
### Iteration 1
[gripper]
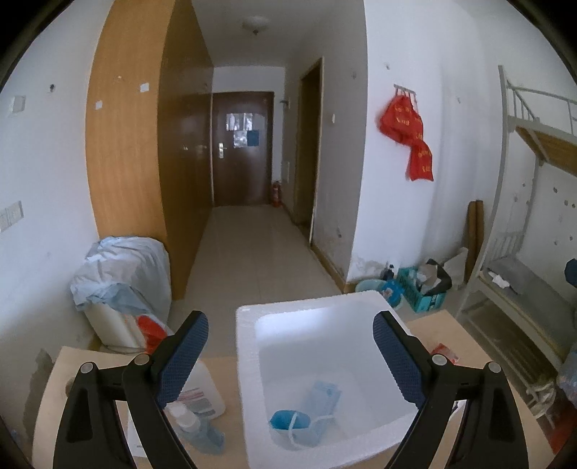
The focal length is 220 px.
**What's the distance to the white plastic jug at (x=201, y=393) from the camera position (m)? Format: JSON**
{"answer_m": 0.20}

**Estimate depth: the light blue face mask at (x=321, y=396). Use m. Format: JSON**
{"answer_m": 0.26}

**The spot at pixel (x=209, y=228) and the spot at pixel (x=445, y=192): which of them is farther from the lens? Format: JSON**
{"answer": "spot at pixel (x=209, y=228)"}


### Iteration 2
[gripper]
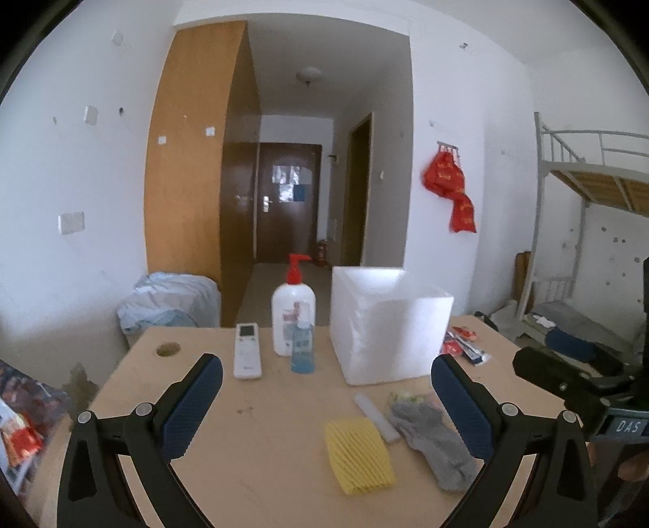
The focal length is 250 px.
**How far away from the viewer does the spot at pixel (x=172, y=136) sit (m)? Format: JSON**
{"answer_m": 1.23}

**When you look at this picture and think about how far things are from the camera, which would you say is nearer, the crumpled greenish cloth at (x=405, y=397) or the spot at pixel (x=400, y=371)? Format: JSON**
{"answer": "crumpled greenish cloth at (x=405, y=397)"}


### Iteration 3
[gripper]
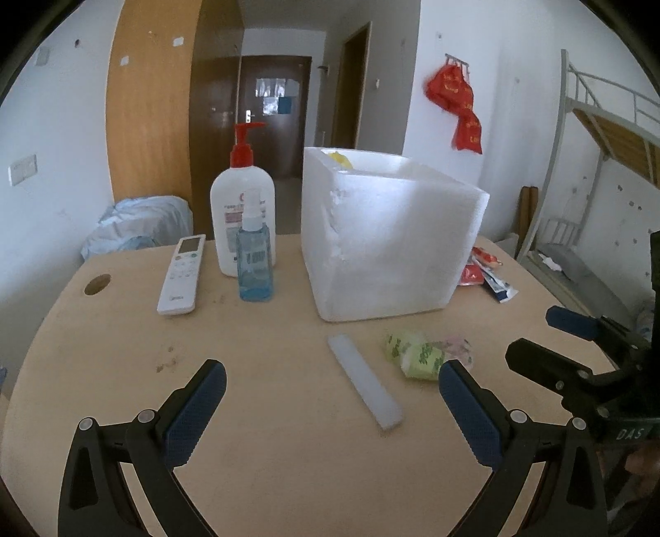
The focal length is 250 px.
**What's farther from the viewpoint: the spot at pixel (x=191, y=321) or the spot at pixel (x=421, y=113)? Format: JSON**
{"answer": "spot at pixel (x=421, y=113)"}

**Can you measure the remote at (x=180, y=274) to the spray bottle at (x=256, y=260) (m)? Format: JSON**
{"answer_m": 0.12}

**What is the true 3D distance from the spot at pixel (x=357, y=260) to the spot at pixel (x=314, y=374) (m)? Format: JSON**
{"answer_m": 0.11}

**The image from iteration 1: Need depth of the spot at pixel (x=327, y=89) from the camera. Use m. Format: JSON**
{"answer_m": 1.56}

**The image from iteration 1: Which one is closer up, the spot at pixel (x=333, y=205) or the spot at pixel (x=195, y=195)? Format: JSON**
{"answer": "spot at pixel (x=333, y=205)"}

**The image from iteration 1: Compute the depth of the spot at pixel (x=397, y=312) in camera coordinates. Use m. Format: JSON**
{"answer_m": 1.48}

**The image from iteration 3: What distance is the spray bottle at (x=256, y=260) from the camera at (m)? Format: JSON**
{"answer_m": 0.27}

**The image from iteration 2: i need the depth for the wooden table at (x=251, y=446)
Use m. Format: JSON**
{"answer_m": 0.27}

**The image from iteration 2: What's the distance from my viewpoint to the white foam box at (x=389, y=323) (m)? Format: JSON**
{"answer_m": 0.36}

